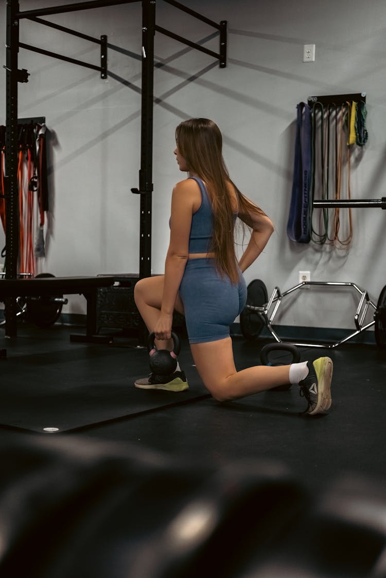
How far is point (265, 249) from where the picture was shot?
555 cm

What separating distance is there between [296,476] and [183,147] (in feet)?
4.69

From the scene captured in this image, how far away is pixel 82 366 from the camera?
3996mm

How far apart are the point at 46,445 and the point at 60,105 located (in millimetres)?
4721

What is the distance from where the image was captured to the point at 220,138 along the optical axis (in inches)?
112

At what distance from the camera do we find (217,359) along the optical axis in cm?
274

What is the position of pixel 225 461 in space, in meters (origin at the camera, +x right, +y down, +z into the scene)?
(0.10, 0.54, 2.15)

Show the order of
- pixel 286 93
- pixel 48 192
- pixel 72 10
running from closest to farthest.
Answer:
pixel 72 10 → pixel 286 93 → pixel 48 192

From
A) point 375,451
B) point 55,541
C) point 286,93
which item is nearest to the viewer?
point 55,541

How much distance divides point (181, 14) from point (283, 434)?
429cm

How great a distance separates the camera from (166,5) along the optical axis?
5.80m

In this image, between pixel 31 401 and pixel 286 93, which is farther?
pixel 286 93

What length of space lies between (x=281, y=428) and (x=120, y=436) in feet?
2.03

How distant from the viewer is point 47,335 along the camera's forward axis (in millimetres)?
5473

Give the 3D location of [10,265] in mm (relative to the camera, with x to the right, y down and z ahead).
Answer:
(-1371, -177, 5164)

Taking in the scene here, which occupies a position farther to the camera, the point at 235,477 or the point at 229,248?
the point at 229,248

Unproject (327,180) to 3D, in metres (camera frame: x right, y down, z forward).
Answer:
(1.03, -0.83, 5.27)

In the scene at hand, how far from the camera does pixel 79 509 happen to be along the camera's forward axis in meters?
1.85

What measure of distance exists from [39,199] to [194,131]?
153 inches

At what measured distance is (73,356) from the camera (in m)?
4.38

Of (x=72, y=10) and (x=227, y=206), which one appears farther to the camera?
(x=72, y=10)

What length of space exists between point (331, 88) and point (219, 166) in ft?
9.26

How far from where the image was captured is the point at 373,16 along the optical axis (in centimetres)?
510
